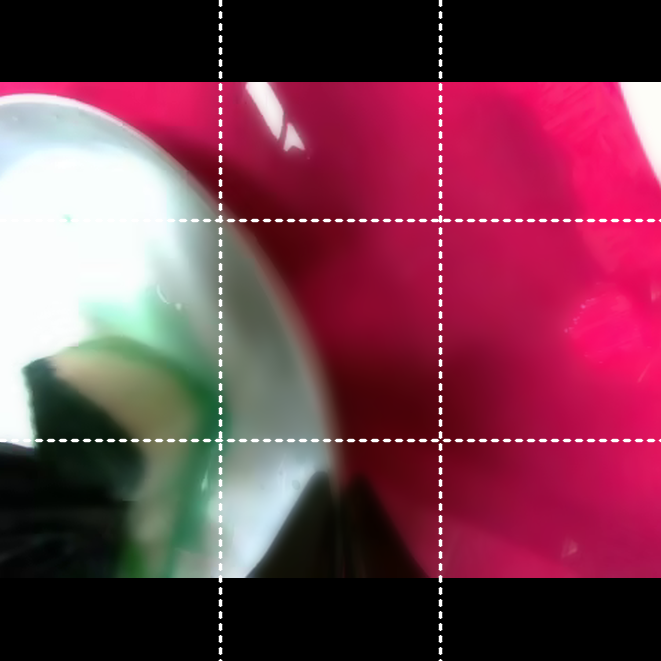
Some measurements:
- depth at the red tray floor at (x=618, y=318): 78 mm
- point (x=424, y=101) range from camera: 87 mm
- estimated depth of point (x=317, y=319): 105 mm
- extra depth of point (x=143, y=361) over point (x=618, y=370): 33 mm
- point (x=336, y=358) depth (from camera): 104 mm
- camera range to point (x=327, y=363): 105 mm
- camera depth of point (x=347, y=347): 103 mm
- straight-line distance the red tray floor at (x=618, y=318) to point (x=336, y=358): 57 mm
